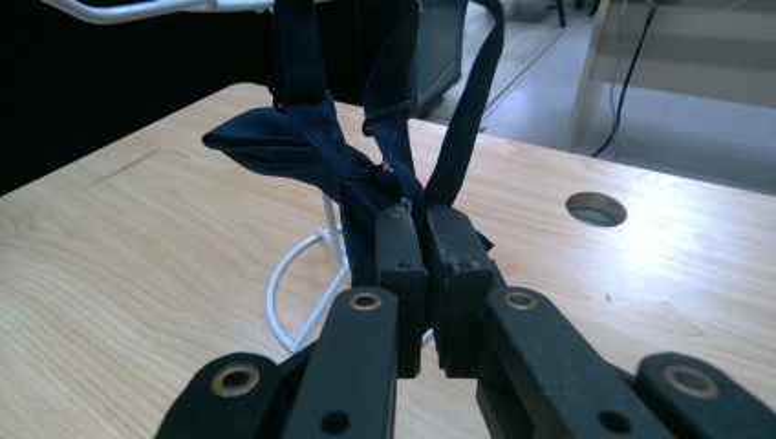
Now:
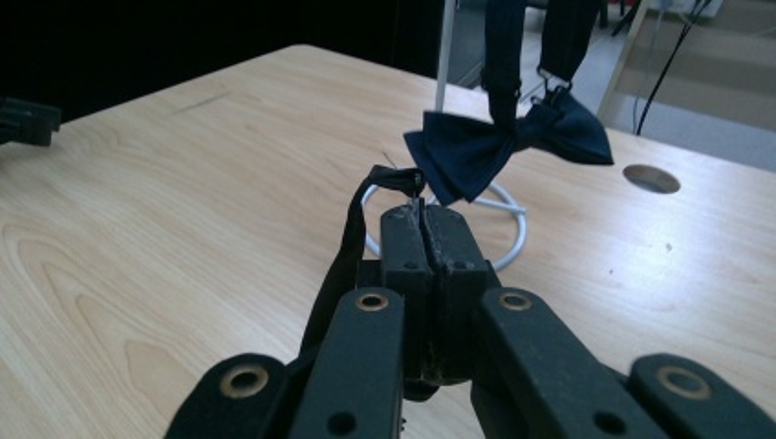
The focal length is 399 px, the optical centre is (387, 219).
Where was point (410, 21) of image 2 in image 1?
[372, 31]
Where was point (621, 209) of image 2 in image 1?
[559, 252]
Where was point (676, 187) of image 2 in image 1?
[622, 217]
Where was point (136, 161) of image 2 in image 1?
[44, 249]
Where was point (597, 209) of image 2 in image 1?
[533, 256]
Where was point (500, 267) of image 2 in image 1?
hidden
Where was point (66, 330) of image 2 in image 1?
out of view
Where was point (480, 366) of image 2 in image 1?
on the gripper
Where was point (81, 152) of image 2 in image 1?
out of view
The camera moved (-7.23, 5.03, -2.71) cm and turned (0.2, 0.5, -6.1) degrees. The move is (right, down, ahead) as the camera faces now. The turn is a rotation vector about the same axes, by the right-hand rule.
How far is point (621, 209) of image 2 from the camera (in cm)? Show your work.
In image 1: (559, 252)
Lens distortion: small
Without the rotation = (559, 252) rotated by (-0.2, -0.5, 6.1) degrees = (550, 271)
Parallax in x = 550 - 621 = -71 px
Pixels from centre = 550 - 387 = 163 px
Depth = (focal length * move right - pixels from centre * move ahead) / parallax = (399 * (-7.23) - 163 * (-2.71)) / (-71) = (-2884.77 - (-441.73)) / (-71) = -2443.04 / (-71) = 34.4 cm
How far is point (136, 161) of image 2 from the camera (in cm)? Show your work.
In image 1: (44, 249)
Lens distortion: small
Without the rotation = (44, 249) rotated by (-0.2, -0.5, 6.1) degrees = (37, 214)
Parallax in x = 37 - 136 = -99 px
Pixels from centre = 37 - 387 = -350 px
Depth = (focal length * move right - pixels from centre * move ahead) / parallax = (399 * (-7.23) - (-350) * (-2.71)) / (-99) = (-2884.77 - 948.5) / (-99) = -3833.27 / (-99) = 38.7 cm
